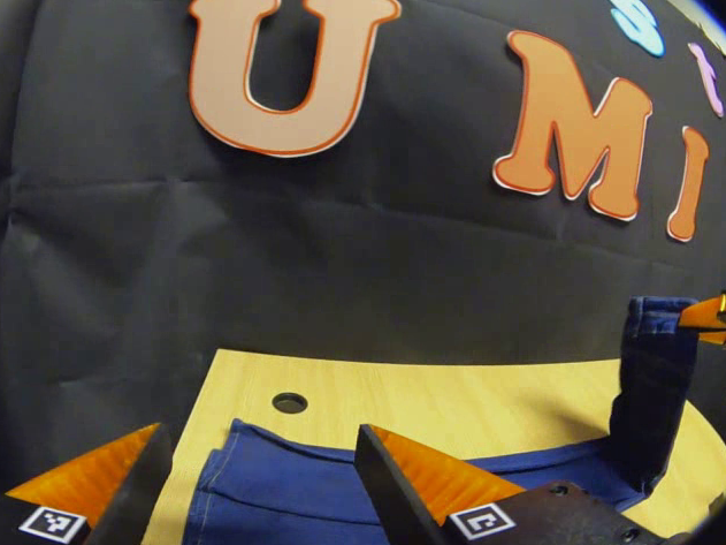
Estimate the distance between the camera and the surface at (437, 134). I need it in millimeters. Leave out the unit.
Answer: 510
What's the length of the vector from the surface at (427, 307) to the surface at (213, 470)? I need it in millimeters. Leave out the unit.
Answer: 461
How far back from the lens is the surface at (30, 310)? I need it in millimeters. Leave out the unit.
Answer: 411
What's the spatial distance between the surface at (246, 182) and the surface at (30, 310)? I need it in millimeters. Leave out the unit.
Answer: 437
